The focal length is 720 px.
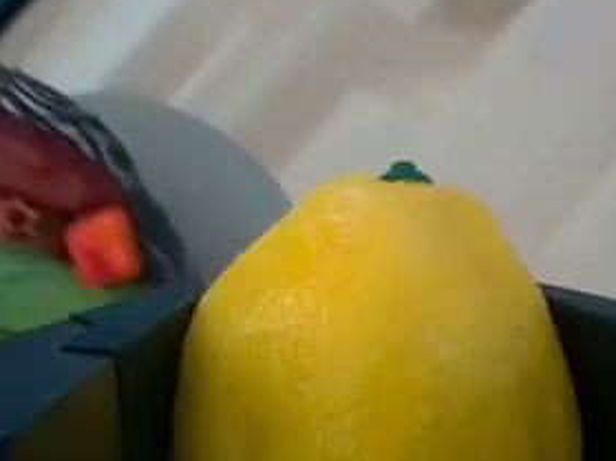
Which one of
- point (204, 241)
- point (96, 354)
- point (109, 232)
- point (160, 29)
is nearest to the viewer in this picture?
point (96, 354)

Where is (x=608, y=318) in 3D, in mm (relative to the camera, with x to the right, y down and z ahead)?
(33, 10, 79)

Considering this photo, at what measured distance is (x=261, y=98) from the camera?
1.426 feet

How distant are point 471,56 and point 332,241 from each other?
0.355 m

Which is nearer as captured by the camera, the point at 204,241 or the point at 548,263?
the point at 548,263

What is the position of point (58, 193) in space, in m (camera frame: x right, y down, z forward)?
(-0.125, -0.019, 0.355)

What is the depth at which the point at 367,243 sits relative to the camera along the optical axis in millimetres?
81

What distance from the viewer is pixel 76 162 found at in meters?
0.361

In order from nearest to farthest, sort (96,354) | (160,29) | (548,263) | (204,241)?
(96,354) < (548,263) < (204,241) < (160,29)

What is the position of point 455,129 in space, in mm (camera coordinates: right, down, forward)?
(83, -57, 401)

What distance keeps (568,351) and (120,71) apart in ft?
1.398

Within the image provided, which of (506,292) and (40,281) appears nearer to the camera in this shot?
(506,292)

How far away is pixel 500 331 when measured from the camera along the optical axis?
78 millimetres

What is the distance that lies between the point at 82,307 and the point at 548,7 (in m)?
0.302

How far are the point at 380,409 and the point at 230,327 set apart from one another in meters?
0.019

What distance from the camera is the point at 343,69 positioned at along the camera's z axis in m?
0.427

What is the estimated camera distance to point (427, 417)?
72 millimetres

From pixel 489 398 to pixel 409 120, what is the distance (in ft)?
1.136

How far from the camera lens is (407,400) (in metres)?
0.072

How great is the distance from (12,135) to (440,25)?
24.8 cm

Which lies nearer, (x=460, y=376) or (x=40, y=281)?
(x=460, y=376)

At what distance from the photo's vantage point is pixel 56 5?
491 mm

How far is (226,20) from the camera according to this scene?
45.5 cm
